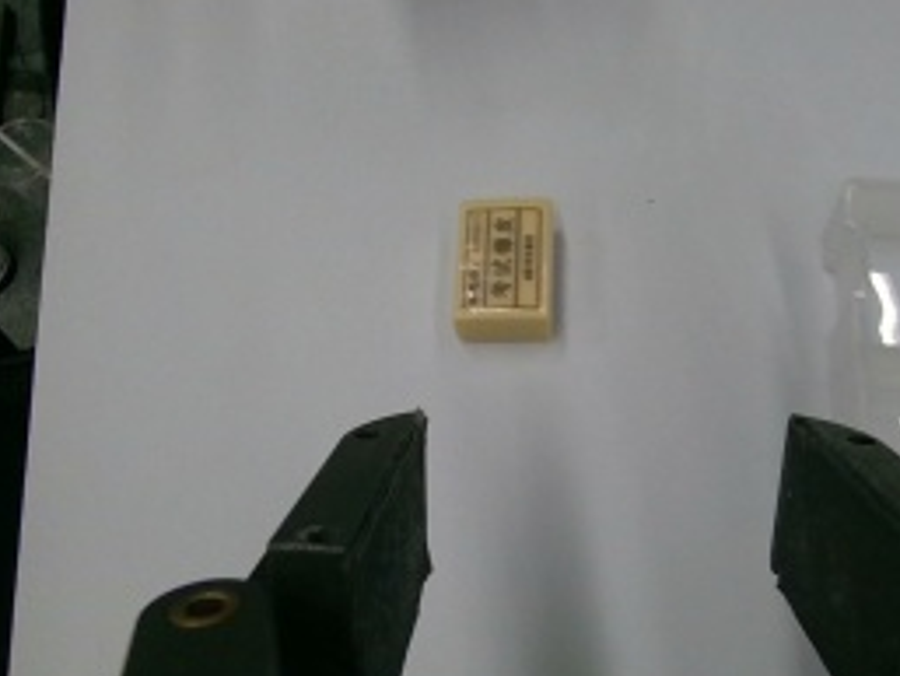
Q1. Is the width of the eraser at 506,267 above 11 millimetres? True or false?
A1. True.

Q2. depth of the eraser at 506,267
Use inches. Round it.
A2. Approximately 7 inches.

